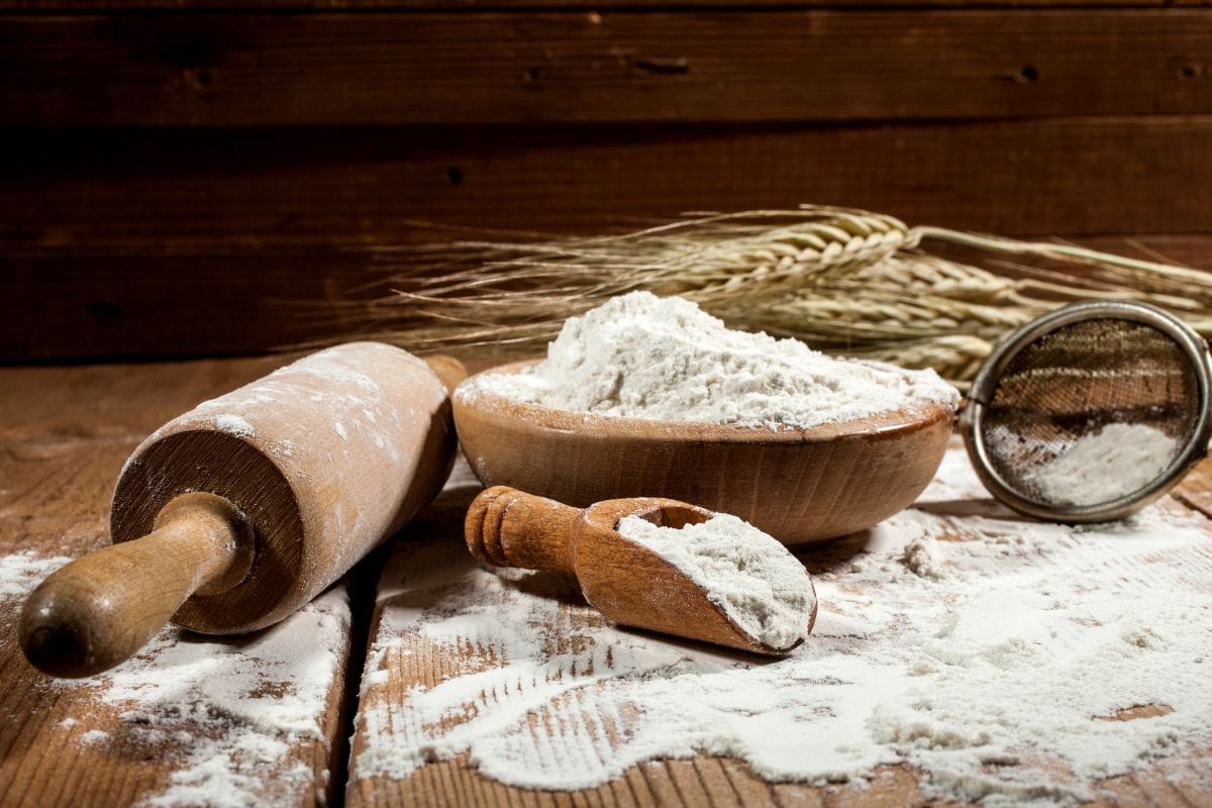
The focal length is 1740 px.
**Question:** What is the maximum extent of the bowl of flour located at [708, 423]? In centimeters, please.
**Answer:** 19.8cm

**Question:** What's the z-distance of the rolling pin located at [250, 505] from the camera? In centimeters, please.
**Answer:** 62.4cm

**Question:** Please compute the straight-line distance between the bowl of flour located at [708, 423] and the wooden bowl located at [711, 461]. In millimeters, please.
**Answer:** 15mm

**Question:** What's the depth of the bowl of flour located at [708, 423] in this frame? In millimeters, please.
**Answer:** 678mm

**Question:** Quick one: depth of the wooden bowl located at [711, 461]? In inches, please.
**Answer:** 26.5in

